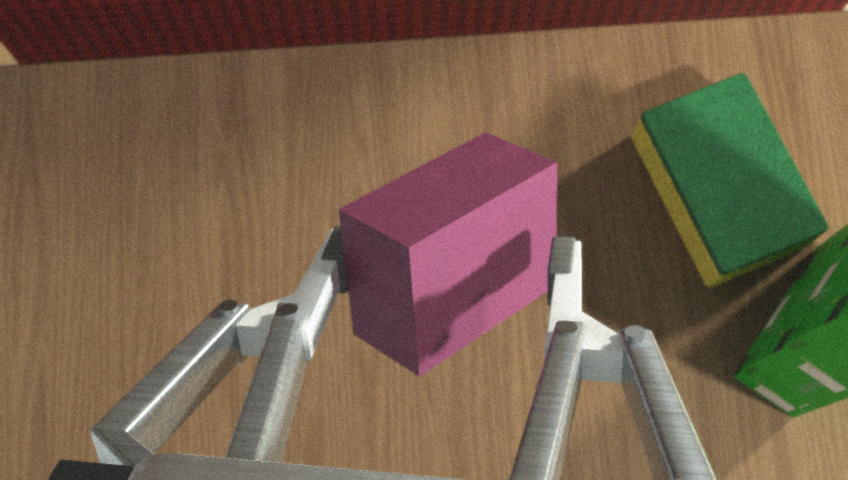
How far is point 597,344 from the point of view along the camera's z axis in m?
0.25

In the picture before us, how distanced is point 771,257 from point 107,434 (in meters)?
0.46

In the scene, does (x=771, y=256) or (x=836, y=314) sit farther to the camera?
(x=771, y=256)

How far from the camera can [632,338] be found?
0.24 meters

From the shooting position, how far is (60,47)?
40.36 inches

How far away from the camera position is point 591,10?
1032 mm

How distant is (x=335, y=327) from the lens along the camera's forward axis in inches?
24.36

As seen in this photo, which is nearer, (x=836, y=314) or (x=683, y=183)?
(x=836, y=314)

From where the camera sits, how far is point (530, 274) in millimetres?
298

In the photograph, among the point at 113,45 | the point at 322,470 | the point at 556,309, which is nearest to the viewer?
the point at 322,470

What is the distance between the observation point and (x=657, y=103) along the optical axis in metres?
0.66

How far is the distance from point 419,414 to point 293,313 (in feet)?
1.17

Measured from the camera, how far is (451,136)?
0.65m

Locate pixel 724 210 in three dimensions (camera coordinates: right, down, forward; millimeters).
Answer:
(164, -16, 602)

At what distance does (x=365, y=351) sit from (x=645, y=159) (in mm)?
196

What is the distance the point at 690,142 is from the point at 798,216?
7.1cm

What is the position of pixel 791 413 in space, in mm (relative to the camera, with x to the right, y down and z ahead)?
(201, 95, 601)
